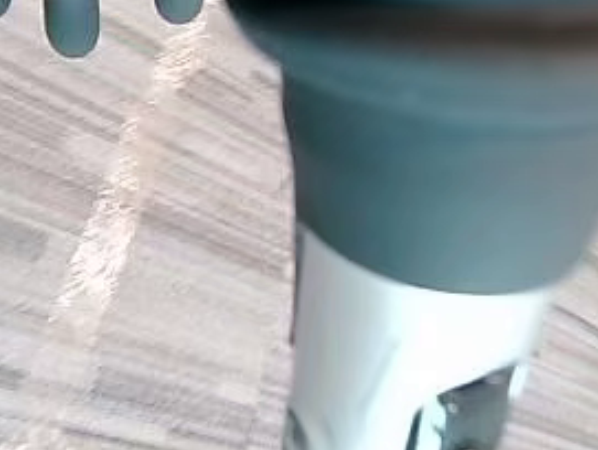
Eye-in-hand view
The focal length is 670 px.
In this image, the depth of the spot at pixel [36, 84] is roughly 0.618 metres.
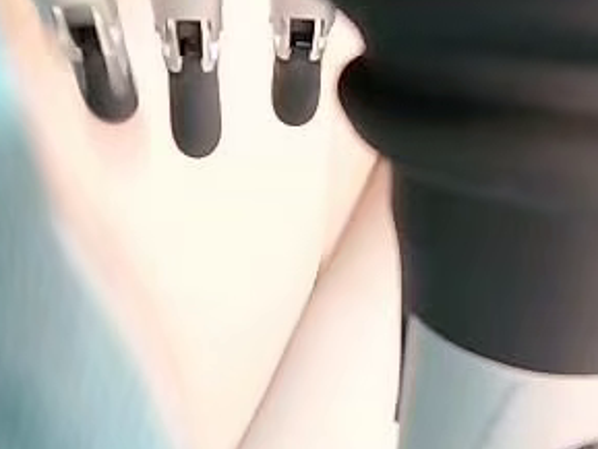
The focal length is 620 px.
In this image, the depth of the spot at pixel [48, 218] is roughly 0.158 metres.
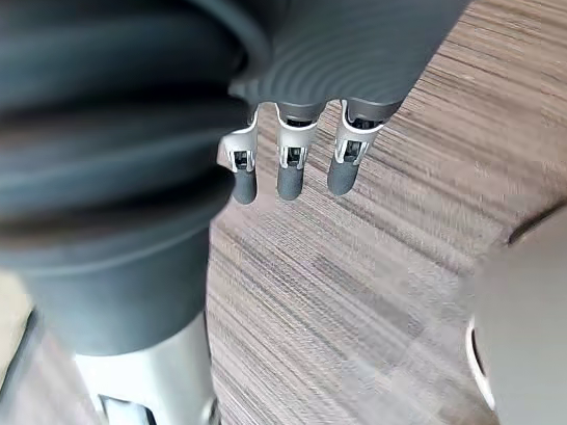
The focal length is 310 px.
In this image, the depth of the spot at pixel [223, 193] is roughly 0.065 metres.
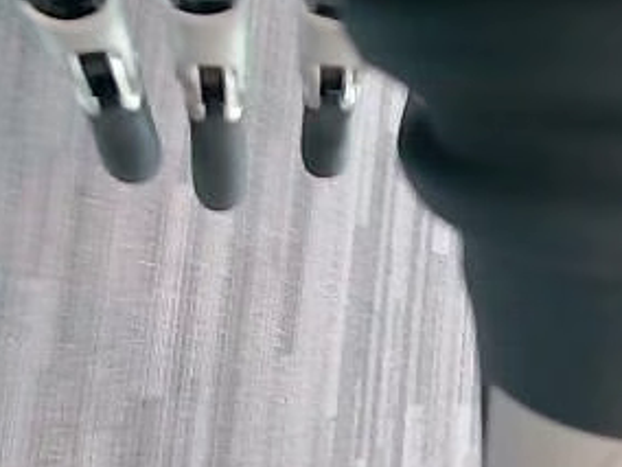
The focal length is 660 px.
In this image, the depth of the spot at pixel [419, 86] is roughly 0.059 metres.
